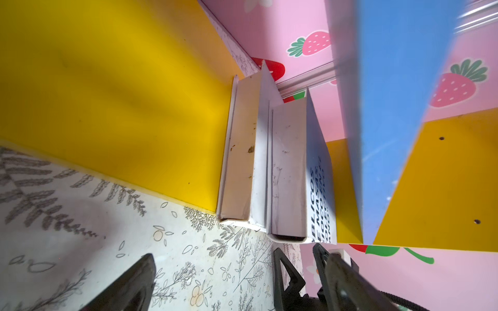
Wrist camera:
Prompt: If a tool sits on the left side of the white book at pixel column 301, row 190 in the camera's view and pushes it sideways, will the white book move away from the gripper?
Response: yes

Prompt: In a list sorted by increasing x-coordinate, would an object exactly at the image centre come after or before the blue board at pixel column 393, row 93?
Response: before

